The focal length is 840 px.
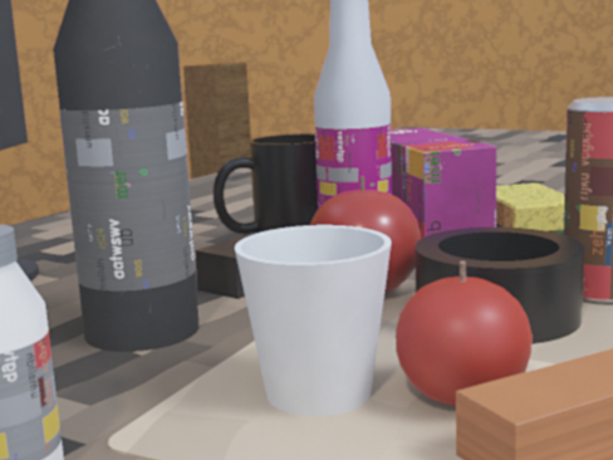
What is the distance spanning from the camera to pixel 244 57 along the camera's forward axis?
2.649m

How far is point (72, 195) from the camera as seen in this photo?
518 mm

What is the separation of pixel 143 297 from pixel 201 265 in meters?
0.122

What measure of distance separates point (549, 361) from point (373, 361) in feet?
0.370

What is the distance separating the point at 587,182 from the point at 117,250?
304 millimetres

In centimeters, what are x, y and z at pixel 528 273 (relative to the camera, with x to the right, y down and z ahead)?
(12.9, 2.5, 49.6)

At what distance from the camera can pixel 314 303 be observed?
0.401 m

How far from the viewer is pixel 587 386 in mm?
372

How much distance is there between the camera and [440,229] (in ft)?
2.270

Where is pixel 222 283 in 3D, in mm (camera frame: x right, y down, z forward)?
(-62, 40, 626)

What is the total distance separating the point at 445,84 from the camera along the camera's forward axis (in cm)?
287.2

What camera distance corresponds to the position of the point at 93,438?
1.354 feet

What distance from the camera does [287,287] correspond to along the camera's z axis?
0.400 m

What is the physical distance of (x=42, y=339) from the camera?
35.8cm

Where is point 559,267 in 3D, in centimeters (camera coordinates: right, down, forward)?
(14.9, 2.2, 50.2)

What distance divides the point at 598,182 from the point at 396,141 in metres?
0.229

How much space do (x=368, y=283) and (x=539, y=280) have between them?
0.140 meters
